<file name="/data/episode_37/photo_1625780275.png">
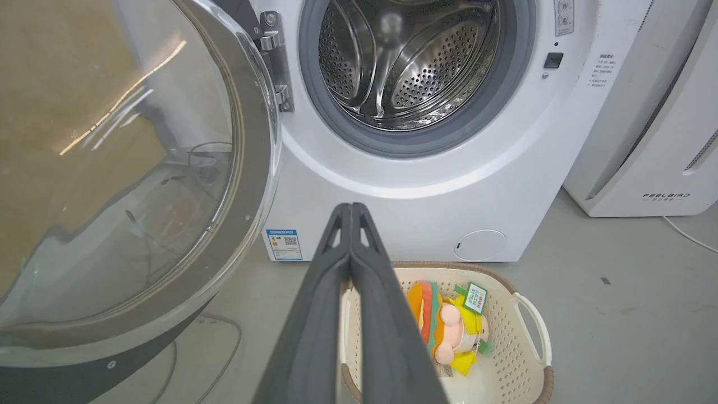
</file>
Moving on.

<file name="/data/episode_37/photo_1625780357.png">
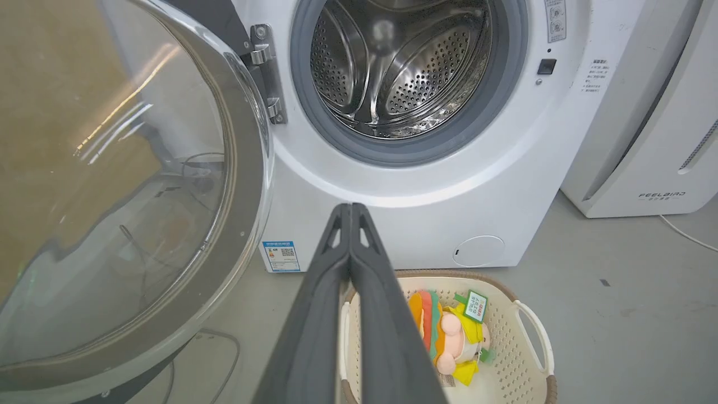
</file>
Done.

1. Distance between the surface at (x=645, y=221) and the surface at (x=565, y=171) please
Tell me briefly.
Roughly 0.599 m.
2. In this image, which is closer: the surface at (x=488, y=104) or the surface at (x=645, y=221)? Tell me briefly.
The surface at (x=488, y=104), I think.
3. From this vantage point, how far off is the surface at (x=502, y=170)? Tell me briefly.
It's 0.484 m away.
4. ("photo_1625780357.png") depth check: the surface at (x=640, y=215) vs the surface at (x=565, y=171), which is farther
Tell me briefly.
the surface at (x=640, y=215)
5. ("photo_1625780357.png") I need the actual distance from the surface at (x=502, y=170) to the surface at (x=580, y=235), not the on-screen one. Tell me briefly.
Straight line: 0.502 m.
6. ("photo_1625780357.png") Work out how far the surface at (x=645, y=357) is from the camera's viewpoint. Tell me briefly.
The camera is 0.501 m from the surface at (x=645, y=357).
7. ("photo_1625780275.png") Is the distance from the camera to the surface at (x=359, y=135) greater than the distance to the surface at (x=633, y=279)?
nope
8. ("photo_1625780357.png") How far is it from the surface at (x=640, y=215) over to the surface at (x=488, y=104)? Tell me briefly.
They're about 0.767 m apart.
